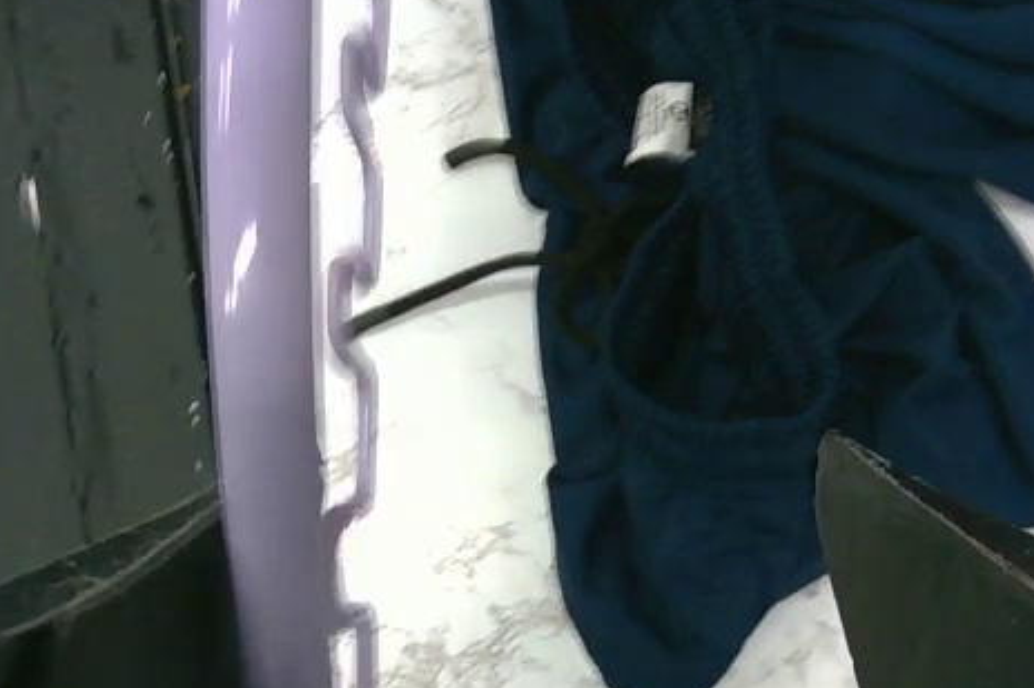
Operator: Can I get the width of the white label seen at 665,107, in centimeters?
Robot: 2.3
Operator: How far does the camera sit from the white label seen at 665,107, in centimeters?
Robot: 35.5
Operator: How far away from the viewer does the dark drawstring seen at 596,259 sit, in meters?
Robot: 0.380
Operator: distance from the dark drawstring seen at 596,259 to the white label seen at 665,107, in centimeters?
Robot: 7.0
